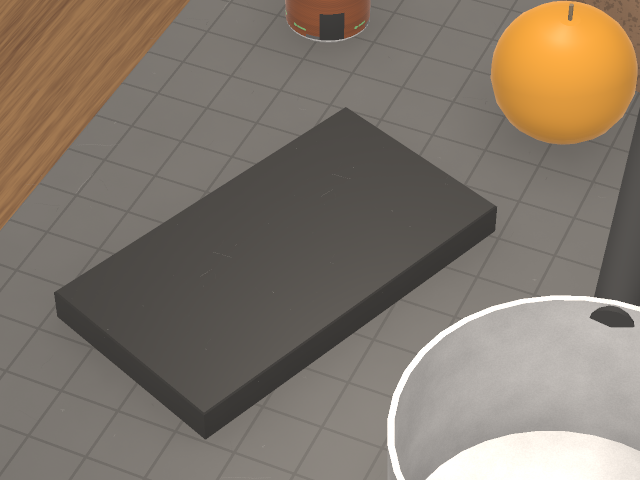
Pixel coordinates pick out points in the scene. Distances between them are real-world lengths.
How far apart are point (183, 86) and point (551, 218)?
0.789 ft

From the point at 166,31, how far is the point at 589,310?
1.321ft

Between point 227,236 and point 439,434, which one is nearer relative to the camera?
point 439,434

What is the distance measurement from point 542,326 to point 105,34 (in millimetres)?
1638

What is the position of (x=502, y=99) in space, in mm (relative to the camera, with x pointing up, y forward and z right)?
(80, 1089, 104)

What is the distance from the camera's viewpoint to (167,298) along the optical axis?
1.00 metres

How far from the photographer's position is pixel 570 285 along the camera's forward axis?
1.03 meters

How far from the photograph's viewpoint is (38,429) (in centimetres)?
96.1

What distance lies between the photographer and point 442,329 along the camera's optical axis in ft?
3.31

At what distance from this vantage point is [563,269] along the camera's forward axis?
1042 mm

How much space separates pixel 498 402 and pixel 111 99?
340mm

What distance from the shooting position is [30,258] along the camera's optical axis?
3.438 ft

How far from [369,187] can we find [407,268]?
6.6 centimetres

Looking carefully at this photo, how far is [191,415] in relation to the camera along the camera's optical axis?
3.125 feet

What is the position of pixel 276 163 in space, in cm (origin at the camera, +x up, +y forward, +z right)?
(4.3, 107.3, -2.4)

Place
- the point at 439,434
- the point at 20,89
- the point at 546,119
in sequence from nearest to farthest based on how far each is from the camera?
the point at 439,434, the point at 546,119, the point at 20,89

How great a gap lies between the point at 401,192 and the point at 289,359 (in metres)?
0.13

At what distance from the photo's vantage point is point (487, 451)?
3.102 feet

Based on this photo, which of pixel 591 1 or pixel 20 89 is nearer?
pixel 591 1

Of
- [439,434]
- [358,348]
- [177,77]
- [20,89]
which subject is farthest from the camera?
[20,89]

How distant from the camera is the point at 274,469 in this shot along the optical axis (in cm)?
94.2

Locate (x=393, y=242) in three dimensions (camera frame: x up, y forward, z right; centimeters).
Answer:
(-0.1, 102.8, 3.9)
